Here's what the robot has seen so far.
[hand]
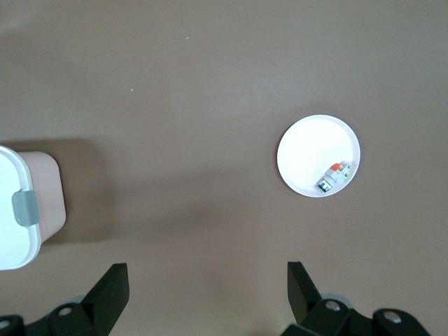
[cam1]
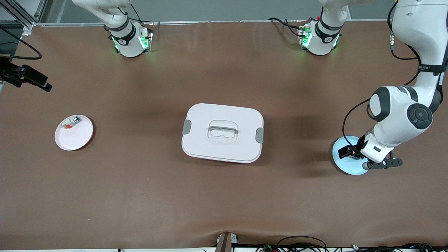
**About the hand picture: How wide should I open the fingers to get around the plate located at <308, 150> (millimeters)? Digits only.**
186

